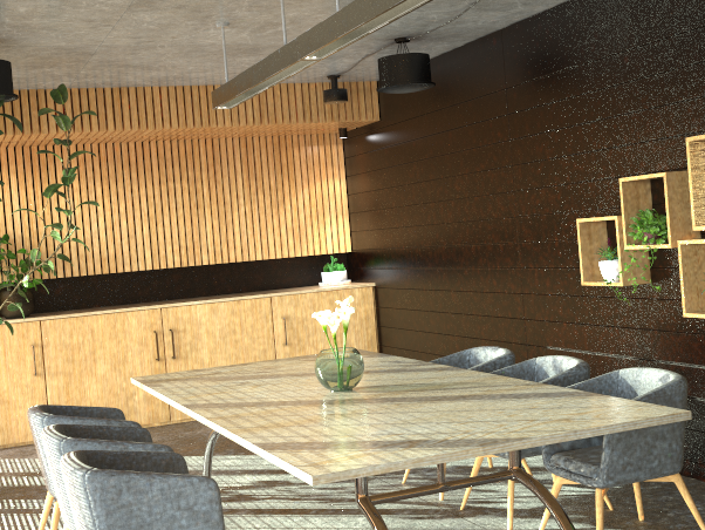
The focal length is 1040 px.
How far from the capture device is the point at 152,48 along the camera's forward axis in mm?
8475

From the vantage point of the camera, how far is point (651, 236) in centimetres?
689

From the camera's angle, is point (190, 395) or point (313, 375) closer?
point (190, 395)

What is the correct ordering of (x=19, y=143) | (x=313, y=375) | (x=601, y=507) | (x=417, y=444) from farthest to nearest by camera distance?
(x=19, y=143)
(x=313, y=375)
(x=601, y=507)
(x=417, y=444)

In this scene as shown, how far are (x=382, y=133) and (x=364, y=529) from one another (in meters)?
5.73

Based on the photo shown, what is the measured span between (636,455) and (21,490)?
516 cm

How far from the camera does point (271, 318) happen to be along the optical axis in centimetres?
1143

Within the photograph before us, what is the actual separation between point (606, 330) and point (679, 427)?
2.29 metres

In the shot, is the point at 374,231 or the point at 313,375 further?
the point at 374,231

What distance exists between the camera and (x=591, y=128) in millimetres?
7800

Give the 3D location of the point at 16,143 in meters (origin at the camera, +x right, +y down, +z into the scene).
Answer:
(-3.51, -1.27, 10.81)

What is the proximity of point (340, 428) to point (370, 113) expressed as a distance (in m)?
6.82

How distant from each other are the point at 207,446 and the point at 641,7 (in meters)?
4.32

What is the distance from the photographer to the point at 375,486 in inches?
300

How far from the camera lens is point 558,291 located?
332 inches

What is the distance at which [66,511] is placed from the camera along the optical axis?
17.7ft

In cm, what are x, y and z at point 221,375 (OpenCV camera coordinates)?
(-92, 78, 731)

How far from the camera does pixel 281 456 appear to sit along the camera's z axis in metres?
4.41

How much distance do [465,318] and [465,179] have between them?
1322 mm

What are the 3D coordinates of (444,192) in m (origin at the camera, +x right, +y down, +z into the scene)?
(0.89, -0.70, 10.11)

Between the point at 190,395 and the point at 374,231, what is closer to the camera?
the point at 190,395

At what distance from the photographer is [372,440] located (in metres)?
4.60

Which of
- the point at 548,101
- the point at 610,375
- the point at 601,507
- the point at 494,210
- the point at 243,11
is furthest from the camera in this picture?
the point at 494,210
